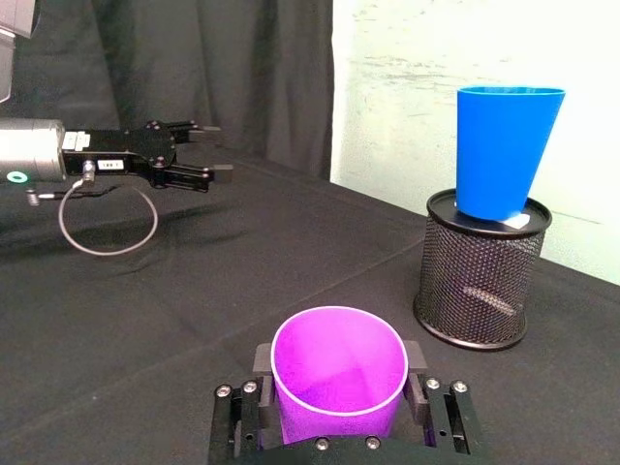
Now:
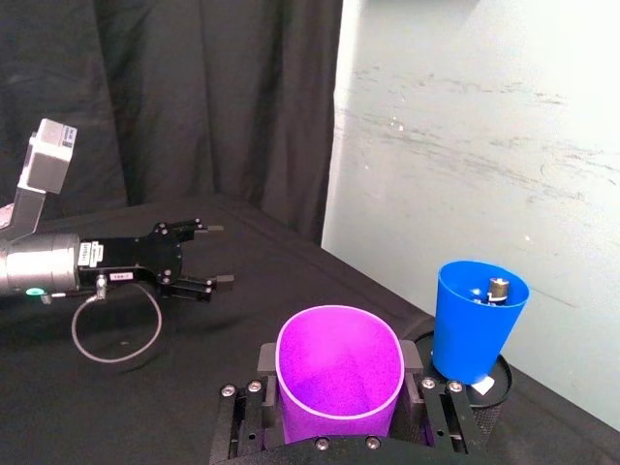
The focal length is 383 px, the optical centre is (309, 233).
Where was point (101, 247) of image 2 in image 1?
[87, 136]
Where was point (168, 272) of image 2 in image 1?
[160, 158]
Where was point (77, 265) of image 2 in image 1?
[61, 149]
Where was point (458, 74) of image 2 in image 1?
out of view
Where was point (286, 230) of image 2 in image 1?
[290, 170]
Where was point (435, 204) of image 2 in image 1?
[445, 140]
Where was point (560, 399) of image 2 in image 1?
[600, 280]
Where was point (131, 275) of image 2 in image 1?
[121, 164]
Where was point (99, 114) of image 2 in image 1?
[90, 58]
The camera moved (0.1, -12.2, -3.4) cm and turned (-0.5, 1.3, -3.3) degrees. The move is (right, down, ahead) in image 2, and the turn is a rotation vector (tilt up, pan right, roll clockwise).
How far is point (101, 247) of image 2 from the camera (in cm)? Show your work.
Match in image 1: (87, 136)
Lens distortion: small
Without the rotation = (87, 136) rotated by (0.5, -1.3, 3.3) degrees = (81, 118)
Shift in y = 118 - 247 = -129 px
Pixels from centre = 118 - 233 = -115 px
Depth = (focal length * move down - pixels from centre * move ahead) / shift = (383 * (-12.2) - (-115) * (-3.4)) / (-129) = (-4672.6 - 391) / (-129) = -5063.6 / (-129) = 39.3 cm
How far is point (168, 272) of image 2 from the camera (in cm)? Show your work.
Match in image 1: (160, 158)
Lens distortion: small
Without the rotation = (160, 158) rotated by (0.5, -1.3, 3.3) degrees = (154, 145)
Shift in y = 145 - 272 = -127 px
Pixels from centre = 145 - 233 = -88 px
Depth = (focal length * move down - pixels from centre * move ahead) / shift = (383 * (-12.2) - (-88) * (-3.4)) / (-127) = (-4672.6 - 299.2) / (-127) = -4971.8 / (-127) = 39.1 cm
